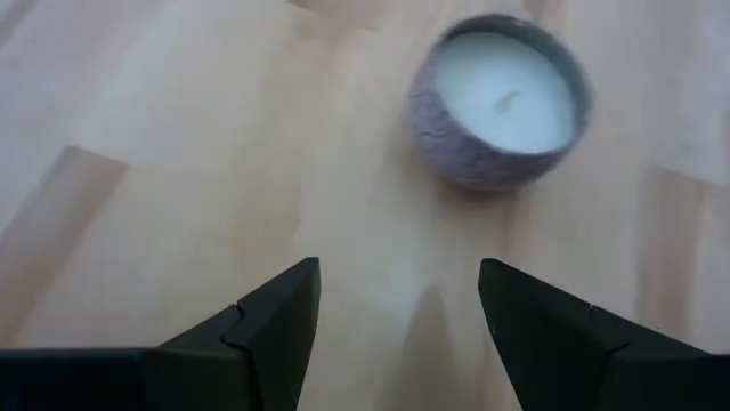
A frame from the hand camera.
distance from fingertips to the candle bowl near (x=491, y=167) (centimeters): 4.5
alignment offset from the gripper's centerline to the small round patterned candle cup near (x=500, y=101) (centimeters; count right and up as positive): (3.3, 4.7)
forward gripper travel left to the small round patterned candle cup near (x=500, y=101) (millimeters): 28
